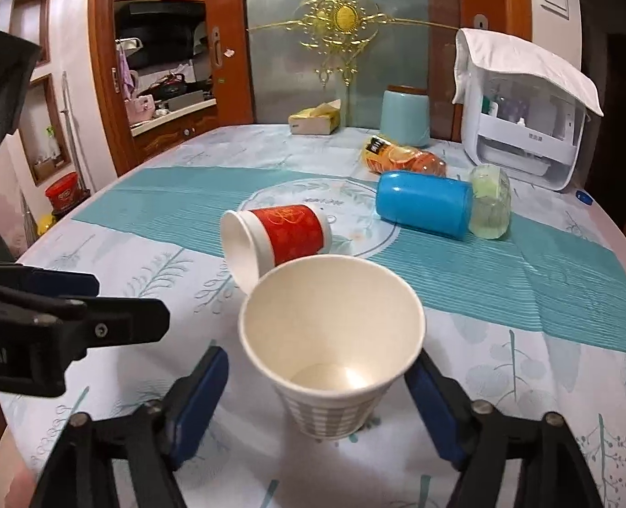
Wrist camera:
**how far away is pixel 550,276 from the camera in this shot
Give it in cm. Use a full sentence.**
The depth of pixel 550,276 is 23.2cm.

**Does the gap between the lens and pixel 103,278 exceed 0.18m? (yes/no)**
Yes.

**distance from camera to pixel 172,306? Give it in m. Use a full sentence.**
Relative to the camera, pixel 172,306 sits at a depth of 0.224m.

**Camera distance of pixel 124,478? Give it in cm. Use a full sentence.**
Pixel 124,478 appears at a camera distance of 10.3cm.

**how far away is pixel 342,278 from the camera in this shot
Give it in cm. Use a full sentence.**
Pixel 342,278 appears at a camera distance of 13.7cm.

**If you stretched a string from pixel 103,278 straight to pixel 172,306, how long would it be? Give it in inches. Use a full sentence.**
The distance of pixel 103,278 from pixel 172,306 is about 4.9in.

